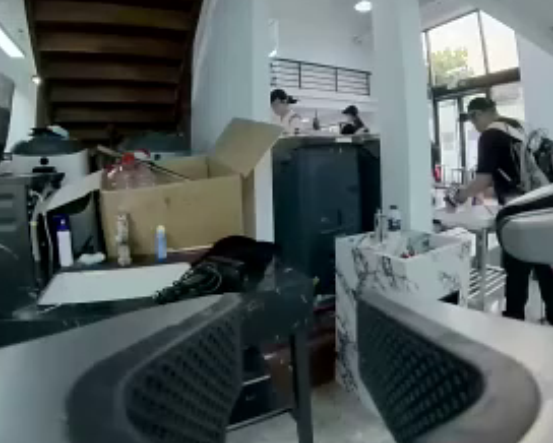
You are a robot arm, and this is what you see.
Query: how much behind the point at (x=88, y=37) is the point at (x=192, y=98)
(Unit: m)
Result: roughly 0.98 metres
